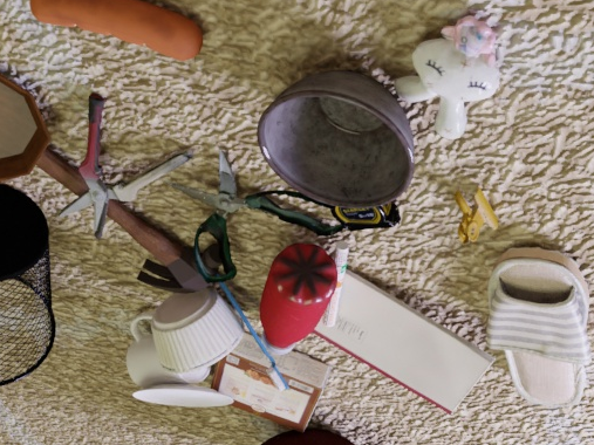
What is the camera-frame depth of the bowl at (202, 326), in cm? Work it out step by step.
Edges: (153, 340), (237, 318)
Actual size across the view ≈ 10.7 cm
Apparent size = √((237 - 153)² + (340 - 318)²) = 87 px
Focal length ≈ 1080 px
Depth = focal length × actual size / apparent size = 1080 × 10.7 / 87 = 132.8 cm
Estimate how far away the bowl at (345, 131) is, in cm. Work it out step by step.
Edges: (257, 138), (413, 138)
Actual size across the view ≈ 14.1 cm
Apparent size = 413 - 257 = 156 px
Depth = focal length × actual size / apparent size = 1080 × 14.1 / 156 = 97.6 cm
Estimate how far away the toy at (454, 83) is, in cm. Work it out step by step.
Edges: (481, 12), (409, 103)
Actual size across the view ≈ 9.6 cm
Apparent size = √((481 - 409)² + (103 - 12)²) = 116 px
Depth = focal length × actual size / apparent size = 1080 × 9.6 / 116 = 89.4 cm
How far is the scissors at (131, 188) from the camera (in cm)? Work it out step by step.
Edges: (59, 216), (191, 153)
Actual size across the view ≈ 15.7 cm
Apparent size = √((191 - 59)² + (216 - 153)²) = 146 px
Depth = focal length × actual size / apparent size = 1080 × 15.7 / 146 = 116.1 cm
